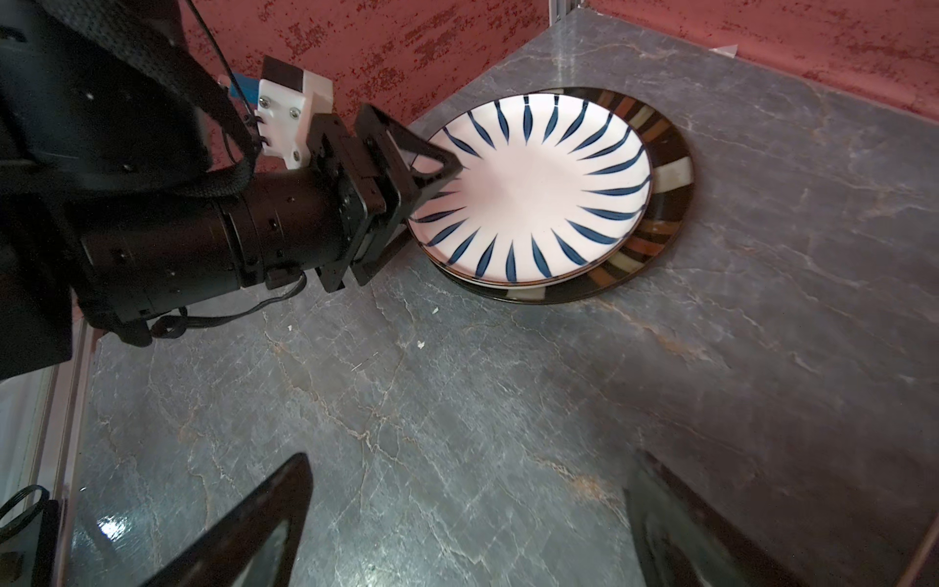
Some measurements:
If the image centre were the origin and the x-axis pointed right, would the dark plate located at (660, 202)'s x value be negative or positive?
Answer:
positive
Hit the dark plate located at (660, 202) sideways toward the farthest side edge of the frame. Which way is that, left or right?
Answer:
left
